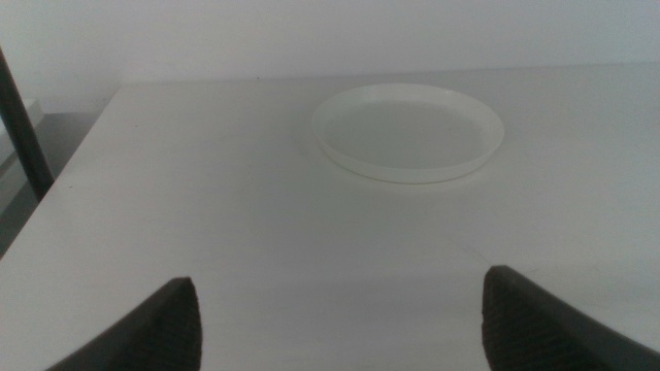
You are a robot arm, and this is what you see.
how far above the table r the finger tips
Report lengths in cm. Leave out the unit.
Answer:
13.6
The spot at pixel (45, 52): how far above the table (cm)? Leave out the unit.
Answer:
4.8
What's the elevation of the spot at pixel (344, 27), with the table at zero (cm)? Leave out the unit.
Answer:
6.5
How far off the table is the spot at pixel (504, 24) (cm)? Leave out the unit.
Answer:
6.1
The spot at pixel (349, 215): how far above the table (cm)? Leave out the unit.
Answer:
0.0
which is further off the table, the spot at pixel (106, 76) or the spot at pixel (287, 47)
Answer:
spot at pixel (287, 47)
